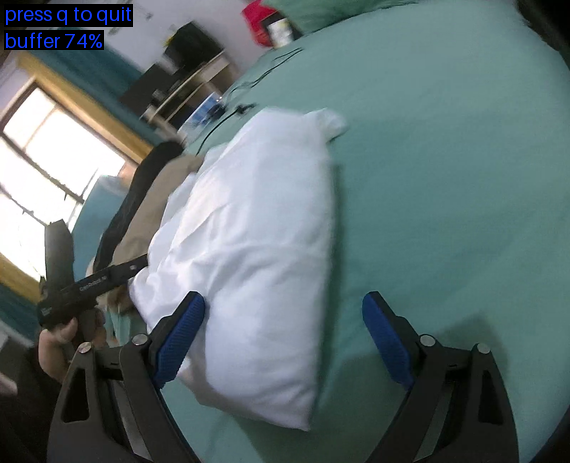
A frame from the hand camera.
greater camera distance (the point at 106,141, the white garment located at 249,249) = point at 106,141
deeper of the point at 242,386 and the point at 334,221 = point at 334,221
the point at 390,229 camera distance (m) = 0.109
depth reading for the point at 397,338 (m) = 0.066
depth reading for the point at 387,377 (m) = 0.074
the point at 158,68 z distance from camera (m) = 1.223
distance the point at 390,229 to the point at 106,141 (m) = 1.877
